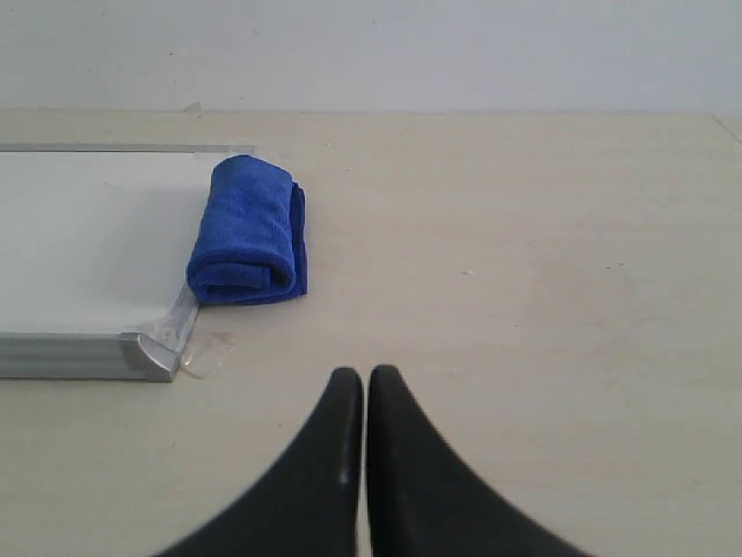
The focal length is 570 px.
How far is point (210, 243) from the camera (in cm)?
37.7
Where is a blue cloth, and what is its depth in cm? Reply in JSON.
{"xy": [248, 258], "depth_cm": 37.5}
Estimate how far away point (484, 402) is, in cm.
32.9
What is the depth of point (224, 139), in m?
0.604
